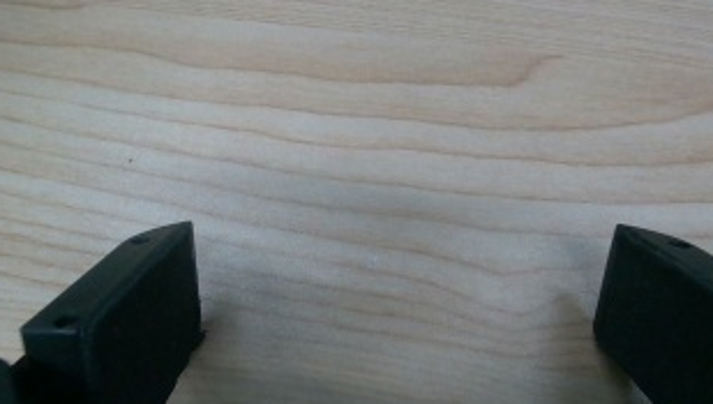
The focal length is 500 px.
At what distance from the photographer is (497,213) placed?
0.373 ft

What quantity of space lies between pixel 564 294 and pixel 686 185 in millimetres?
43

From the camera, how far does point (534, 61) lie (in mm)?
138

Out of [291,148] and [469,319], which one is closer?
[469,319]

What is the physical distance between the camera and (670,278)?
0.239 ft

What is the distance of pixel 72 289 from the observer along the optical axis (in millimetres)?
65

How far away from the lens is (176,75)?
135 mm

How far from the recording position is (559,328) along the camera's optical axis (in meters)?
0.100

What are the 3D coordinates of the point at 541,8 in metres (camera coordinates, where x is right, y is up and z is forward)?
(0.053, 0.056, 0.149)

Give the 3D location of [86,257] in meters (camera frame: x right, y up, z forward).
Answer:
(-0.059, -0.012, 0.107)

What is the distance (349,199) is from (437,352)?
0.128ft

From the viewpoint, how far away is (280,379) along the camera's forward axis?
94 mm

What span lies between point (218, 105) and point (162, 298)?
6.7cm

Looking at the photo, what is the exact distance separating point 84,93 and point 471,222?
10.4 centimetres

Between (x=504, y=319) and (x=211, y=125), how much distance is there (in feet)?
0.271

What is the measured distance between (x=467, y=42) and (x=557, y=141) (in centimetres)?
3.9

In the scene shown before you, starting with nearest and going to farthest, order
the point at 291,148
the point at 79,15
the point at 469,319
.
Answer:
the point at 469,319 < the point at 291,148 < the point at 79,15

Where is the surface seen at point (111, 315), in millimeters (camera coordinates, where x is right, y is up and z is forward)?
(-31, -14, 62)

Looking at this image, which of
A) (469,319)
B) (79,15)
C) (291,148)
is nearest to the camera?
(469,319)

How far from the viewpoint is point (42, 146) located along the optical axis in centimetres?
12.2

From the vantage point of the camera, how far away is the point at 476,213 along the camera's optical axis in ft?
0.372

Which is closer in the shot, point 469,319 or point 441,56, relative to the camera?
point 469,319
